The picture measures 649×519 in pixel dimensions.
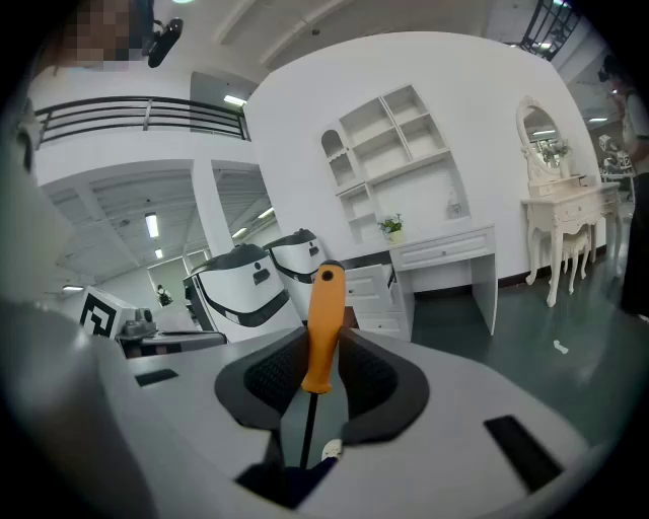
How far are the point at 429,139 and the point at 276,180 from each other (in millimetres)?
1885

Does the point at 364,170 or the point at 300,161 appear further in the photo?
the point at 300,161

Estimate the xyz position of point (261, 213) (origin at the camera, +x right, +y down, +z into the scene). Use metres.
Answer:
(-2.111, -1.385, 4.687)

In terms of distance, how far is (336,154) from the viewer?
1202 millimetres

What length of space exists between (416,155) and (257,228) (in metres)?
5.193

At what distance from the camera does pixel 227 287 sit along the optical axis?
821mm

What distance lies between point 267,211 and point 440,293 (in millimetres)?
4732

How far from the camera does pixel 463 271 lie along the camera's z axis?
115.7 cm

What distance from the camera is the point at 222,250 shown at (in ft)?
4.946

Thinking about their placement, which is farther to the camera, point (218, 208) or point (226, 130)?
point (226, 130)

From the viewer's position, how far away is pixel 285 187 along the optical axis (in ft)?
6.352

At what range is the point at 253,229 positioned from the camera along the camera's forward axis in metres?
5.317

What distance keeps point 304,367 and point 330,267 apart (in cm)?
7.6

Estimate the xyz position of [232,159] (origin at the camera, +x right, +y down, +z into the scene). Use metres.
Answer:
(-1.338, -1.382, 1.794)

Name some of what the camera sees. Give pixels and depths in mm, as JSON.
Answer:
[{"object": "screwdriver", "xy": [325, 321], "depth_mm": 103}]

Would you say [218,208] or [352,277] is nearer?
[352,277]

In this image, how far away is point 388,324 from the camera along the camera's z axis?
104.9 cm

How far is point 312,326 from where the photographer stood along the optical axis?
0.103 meters
